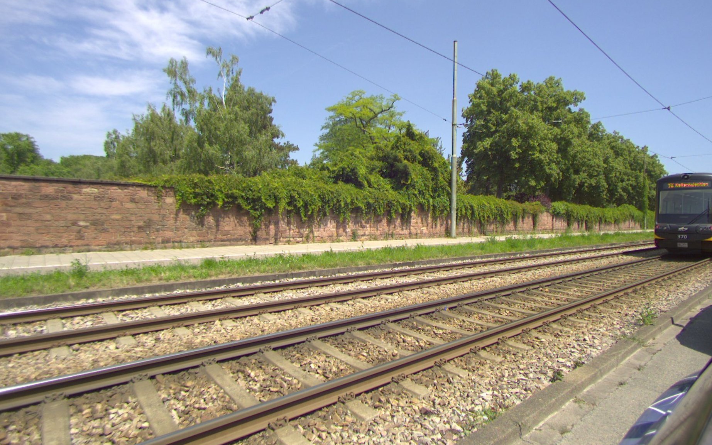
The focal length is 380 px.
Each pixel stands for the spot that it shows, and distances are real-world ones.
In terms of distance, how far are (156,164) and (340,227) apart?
29738mm

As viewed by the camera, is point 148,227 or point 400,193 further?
point 400,193

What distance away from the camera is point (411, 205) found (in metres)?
20.8

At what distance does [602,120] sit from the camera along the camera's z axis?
52.7m

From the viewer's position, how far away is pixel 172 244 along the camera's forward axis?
12911 mm

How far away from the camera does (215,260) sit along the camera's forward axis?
34.1 ft

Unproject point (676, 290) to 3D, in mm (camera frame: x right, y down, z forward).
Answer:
(6956, 1414, 8379)

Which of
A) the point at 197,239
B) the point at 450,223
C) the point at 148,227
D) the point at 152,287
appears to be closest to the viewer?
the point at 152,287

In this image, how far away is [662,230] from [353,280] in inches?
582

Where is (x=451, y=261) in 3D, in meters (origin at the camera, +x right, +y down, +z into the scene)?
(3.25, 1.26, 13.04)

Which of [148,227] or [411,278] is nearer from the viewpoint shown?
[411,278]

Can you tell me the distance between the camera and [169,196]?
12.9 metres

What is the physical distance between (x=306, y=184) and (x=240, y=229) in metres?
3.49

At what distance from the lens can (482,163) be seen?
1483 inches

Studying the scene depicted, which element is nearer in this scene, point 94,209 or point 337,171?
point 94,209

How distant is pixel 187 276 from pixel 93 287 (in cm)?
162

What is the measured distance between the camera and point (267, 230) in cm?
1504

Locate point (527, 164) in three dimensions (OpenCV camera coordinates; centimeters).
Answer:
(1666, -540, 3722)

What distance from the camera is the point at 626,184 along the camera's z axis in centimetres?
6127

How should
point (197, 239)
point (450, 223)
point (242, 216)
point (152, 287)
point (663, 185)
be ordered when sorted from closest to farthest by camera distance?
point (152, 287), point (197, 239), point (242, 216), point (663, 185), point (450, 223)

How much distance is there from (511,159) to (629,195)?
3748cm

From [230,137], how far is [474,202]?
1794 cm

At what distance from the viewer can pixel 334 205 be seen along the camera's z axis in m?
17.3
